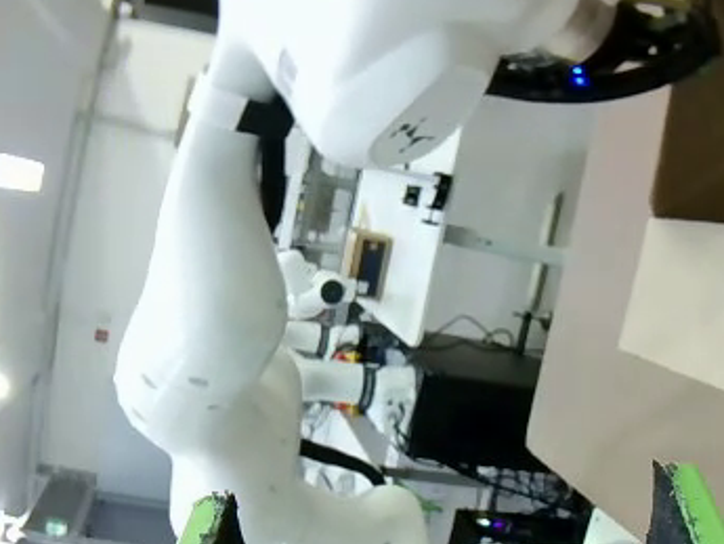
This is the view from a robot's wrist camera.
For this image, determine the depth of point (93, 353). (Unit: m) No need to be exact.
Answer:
Somewhere near 5.71 m.
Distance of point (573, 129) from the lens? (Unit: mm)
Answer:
That's 2894 mm.
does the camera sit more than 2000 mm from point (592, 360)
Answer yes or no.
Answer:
no
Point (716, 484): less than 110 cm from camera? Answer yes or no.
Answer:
yes
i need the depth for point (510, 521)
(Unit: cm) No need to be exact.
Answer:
I'd estimate 213 cm.
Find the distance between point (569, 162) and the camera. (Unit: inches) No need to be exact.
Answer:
Estimated at 113 in.
